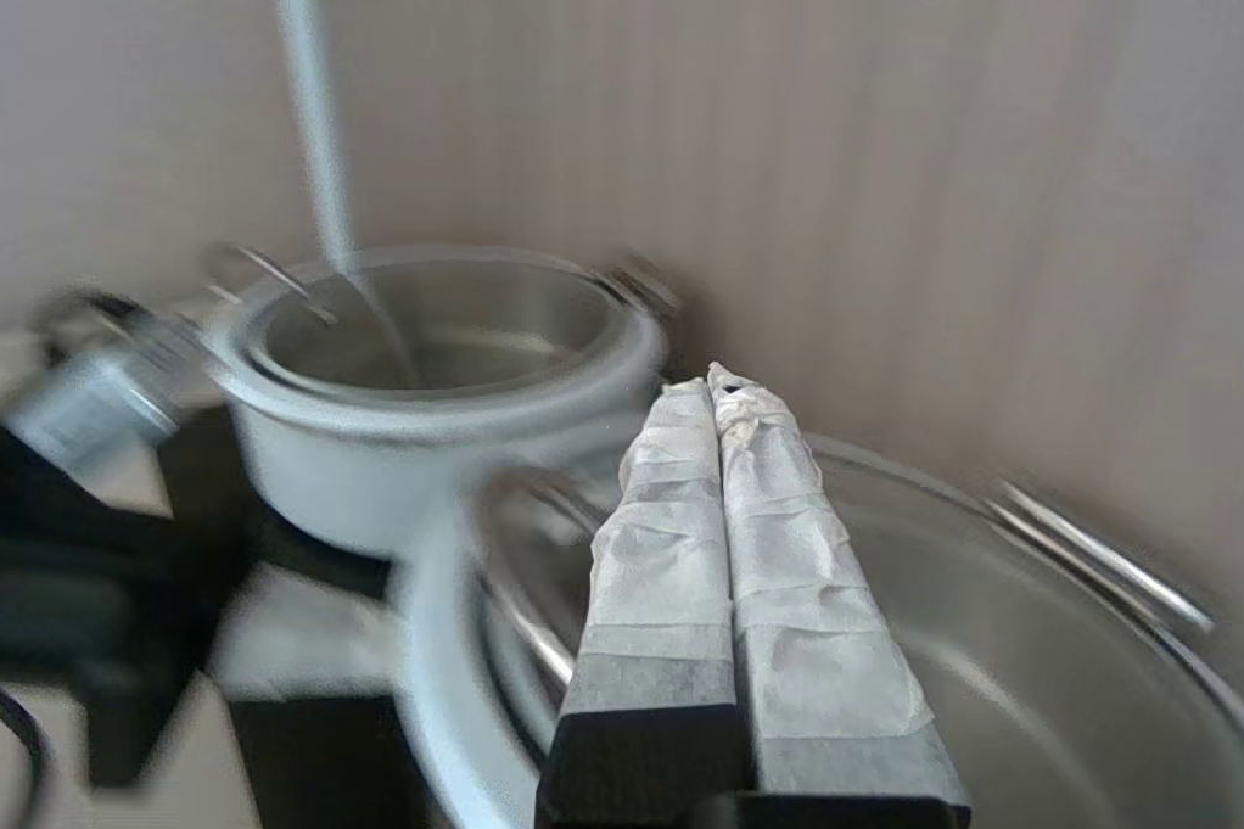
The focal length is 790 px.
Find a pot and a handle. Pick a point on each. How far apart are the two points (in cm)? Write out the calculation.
Pot: pixel (531, 336), depth ~ 74.4 cm
Handle: pixel (1029, 515), depth ~ 44.0 cm
Gap across the image ~ 35.7 cm
Depth gap = 74.4 - 44.0 = 30.4 cm
Straight-line distance = sqrt(gap across the image**2 + depth gap**2) = sqrt(35.7**2 + 30.4**2) = 46.9 cm
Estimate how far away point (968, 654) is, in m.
0.449
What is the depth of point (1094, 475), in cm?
44.3
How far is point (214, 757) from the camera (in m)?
0.422
